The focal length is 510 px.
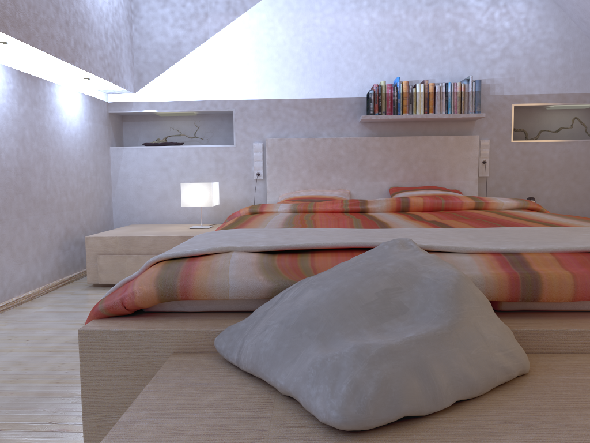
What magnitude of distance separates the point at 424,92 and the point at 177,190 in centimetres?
209

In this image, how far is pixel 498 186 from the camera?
13.3 feet

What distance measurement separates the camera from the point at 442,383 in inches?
33.0

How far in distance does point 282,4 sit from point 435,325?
3631 mm

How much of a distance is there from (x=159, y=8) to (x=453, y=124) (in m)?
2.50

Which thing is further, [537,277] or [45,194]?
[45,194]

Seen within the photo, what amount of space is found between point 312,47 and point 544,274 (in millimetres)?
3233

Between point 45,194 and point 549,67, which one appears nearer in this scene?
point 45,194

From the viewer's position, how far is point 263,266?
4.07 ft

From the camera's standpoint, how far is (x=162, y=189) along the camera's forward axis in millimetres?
4167

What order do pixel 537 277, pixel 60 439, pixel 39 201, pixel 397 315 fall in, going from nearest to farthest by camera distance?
pixel 397 315 < pixel 537 277 < pixel 60 439 < pixel 39 201

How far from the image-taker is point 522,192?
4.05 metres

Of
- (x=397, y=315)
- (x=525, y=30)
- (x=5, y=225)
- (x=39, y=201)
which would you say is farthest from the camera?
(x=525, y=30)

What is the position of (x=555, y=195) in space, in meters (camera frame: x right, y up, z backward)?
(2.06, 0.21, -4.04)

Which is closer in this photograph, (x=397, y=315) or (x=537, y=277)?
(x=397, y=315)

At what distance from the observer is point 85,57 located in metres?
3.23

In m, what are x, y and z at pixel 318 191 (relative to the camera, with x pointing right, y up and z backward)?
(0.19, 0.23, -3.96)

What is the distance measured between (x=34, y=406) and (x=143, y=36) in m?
3.25

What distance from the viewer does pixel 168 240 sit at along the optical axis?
3.25 m

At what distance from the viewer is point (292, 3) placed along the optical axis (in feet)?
13.1

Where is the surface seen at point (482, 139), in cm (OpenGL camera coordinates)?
(148, 65, -403)

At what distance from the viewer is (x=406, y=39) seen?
3.99 meters

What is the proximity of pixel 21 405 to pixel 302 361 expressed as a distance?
3.75ft
